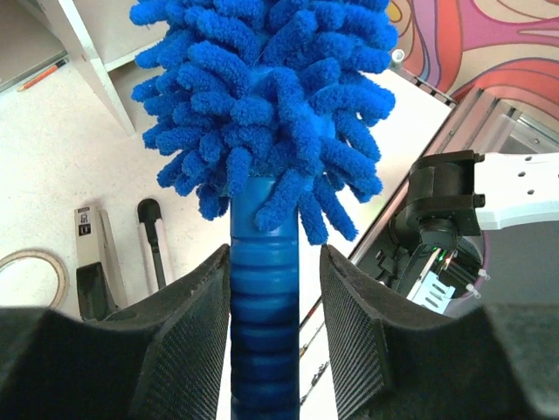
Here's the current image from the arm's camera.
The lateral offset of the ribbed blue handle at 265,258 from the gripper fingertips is 0.4 cm left.
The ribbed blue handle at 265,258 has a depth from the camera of 12.4 cm.
